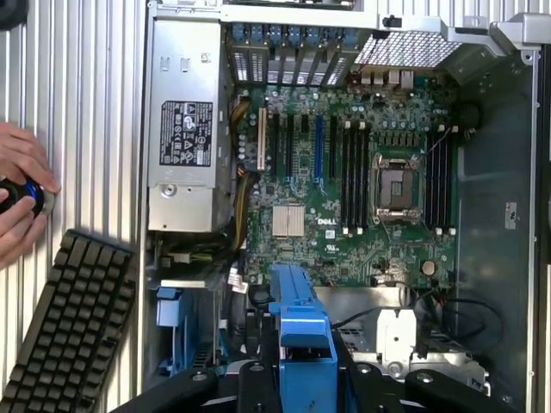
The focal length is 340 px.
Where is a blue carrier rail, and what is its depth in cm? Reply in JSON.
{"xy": [300, 331], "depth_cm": 12.3}
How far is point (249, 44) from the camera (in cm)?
37.6
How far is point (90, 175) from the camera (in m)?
0.495
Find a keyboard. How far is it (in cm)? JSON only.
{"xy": [74, 322], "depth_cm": 46.5}
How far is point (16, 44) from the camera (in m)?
0.492
